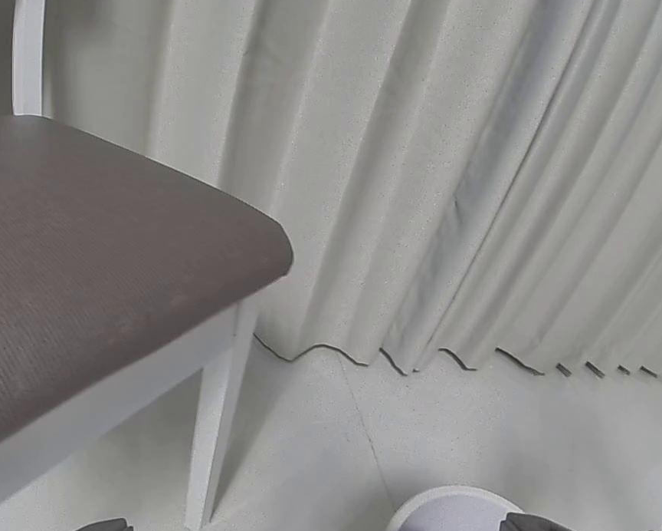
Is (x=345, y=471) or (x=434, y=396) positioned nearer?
(x=345, y=471)

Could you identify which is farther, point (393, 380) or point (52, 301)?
point (393, 380)

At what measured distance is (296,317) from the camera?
73.7 centimetres

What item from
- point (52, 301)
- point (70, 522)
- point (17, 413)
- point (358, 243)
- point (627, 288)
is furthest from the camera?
point (627, 288)

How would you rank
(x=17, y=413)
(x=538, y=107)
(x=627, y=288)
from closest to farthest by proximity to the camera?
(x=17, y=413), (x=538, y=107), (x=627, y=288)

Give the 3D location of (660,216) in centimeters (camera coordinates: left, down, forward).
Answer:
(-84.9, -15.4, 87.3)

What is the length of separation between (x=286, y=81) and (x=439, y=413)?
0.707 metres

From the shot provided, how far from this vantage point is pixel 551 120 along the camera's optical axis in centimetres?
63.4

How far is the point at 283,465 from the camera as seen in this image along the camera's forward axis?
58.6 centimetres

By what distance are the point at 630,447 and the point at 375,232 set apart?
3.262 feet

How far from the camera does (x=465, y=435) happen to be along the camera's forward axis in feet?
2.548

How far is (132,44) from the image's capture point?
48.5cm

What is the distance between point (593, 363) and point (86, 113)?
151.4 cm

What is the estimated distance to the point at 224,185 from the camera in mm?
585

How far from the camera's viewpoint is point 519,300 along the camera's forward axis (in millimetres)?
902

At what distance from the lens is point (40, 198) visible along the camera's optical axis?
0.196 meters

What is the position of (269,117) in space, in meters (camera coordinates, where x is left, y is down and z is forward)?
(0.091, -0.228, 0.594)

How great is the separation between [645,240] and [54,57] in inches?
50.22

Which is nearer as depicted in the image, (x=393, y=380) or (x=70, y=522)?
(x=70, y=522)

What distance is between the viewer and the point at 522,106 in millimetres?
613

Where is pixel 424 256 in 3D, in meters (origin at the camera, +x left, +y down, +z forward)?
(-0.177, -0.019, 0.750)

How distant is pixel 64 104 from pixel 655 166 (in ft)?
3.787

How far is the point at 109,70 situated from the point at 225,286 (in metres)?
0.462
